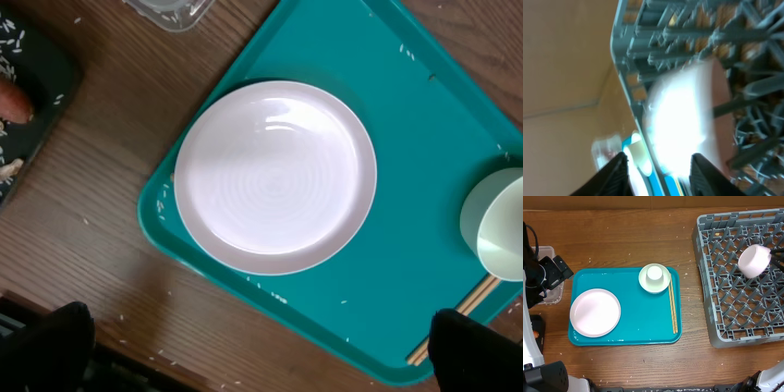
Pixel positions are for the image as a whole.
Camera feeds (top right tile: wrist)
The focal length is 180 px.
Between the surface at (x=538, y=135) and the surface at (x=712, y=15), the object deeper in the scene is the surface at (x=538, y=135).
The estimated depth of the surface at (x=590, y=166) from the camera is 41.0 inches.
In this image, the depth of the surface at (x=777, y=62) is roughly 7.4 inches.
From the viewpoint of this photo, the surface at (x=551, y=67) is 24.1 inches away.
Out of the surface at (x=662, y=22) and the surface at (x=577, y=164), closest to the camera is the surface at (x=662, y=22).
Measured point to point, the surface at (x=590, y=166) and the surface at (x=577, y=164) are 2.9 inches apart.
